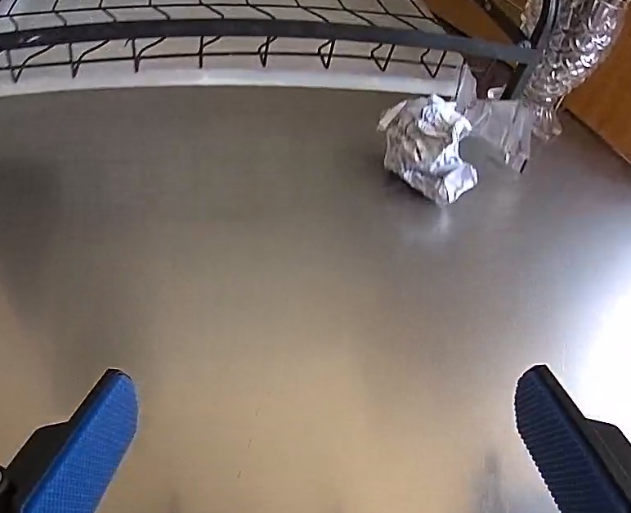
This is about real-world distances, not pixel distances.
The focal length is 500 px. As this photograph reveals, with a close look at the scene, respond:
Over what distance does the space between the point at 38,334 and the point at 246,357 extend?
0.097 metres

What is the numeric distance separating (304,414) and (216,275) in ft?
0.261

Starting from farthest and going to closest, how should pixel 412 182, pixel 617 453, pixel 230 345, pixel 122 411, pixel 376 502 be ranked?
pixel 412 182 → pixel 230 345 → pixel 376 502 → pixel 122 411 → pixel 617 453

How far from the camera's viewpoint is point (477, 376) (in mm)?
231

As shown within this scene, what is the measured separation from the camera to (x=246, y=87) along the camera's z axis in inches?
12.97

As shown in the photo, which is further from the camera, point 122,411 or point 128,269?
point 128,269

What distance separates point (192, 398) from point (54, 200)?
0.442 ft

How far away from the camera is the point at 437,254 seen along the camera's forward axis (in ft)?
0.899

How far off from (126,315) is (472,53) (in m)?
0.248

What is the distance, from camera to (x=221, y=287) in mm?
236

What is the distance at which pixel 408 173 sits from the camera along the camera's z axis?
286 millimetres

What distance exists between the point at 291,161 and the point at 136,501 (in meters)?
0.205

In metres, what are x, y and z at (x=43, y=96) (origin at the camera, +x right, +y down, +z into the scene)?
(-0.185, -0.106, 0.292)

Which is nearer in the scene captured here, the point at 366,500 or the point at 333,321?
the point at 366,500

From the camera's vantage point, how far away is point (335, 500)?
186 millimetres

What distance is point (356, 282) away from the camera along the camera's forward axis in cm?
25.3

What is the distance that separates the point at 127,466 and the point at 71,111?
22.3 centimetres

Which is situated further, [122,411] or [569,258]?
[569,258]

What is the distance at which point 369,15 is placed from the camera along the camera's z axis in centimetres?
35.4

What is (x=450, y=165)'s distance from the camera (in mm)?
278

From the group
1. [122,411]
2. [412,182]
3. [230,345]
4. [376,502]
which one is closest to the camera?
[122,411]

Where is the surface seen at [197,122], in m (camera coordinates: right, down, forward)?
(-0.074, -0.083, 0.301)

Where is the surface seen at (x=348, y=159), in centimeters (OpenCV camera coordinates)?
(2.0, -6.0, 30.6)
